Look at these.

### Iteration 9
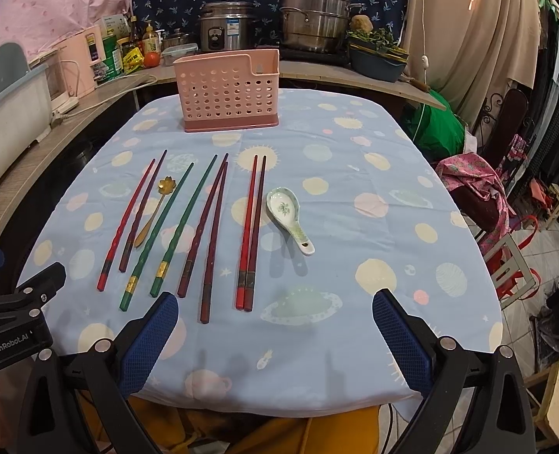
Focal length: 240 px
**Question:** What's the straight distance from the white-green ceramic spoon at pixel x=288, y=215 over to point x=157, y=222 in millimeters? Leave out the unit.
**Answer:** 163

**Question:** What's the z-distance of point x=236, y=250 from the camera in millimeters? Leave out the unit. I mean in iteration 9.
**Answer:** 252

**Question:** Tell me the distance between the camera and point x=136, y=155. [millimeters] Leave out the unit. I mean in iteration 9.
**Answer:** 370


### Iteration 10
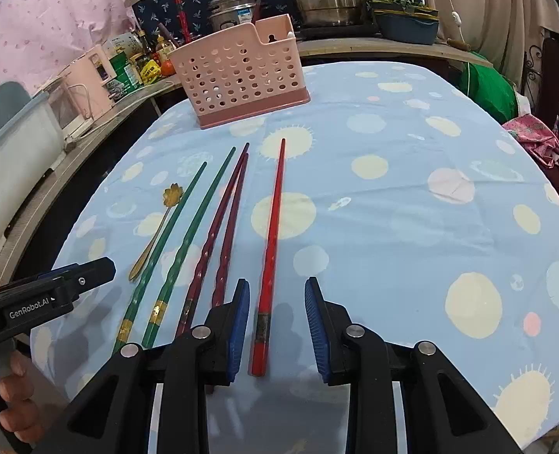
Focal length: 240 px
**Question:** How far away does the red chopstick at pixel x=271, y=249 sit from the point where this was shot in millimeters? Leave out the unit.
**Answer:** 175

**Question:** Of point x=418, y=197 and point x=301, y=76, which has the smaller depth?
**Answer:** point x=418, y=197

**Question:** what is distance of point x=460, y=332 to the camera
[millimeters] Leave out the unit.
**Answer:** 103

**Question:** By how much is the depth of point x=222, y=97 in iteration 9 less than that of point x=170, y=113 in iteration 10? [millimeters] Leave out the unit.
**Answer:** 130


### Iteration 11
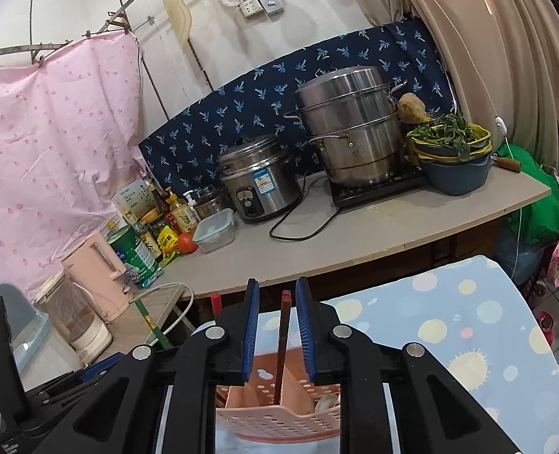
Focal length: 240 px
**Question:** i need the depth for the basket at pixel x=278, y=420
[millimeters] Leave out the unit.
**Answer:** 183

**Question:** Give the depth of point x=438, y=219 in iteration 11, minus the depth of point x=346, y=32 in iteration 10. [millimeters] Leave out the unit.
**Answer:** -133

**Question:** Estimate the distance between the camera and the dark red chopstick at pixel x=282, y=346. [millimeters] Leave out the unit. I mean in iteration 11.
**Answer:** 201

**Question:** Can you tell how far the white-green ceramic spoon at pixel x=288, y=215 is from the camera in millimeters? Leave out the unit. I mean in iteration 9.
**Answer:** 283

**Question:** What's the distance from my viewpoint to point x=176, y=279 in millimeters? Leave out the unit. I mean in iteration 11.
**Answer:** 707

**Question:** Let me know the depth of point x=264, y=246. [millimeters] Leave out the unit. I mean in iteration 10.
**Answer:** 180

